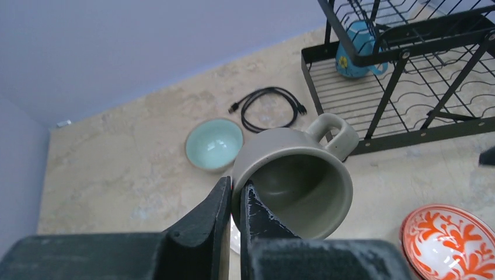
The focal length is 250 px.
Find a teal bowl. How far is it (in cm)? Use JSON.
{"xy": [215, 138], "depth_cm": 52.6}
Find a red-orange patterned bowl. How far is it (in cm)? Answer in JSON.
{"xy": [448, 237], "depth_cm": 36.5}
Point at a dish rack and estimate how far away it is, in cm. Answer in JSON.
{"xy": [425, 103], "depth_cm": 50.8}
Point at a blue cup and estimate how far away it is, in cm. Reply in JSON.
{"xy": [361, 37], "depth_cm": 50.1}
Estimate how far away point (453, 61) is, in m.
0.556
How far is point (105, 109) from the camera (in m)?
0.691
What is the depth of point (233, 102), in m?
0.625
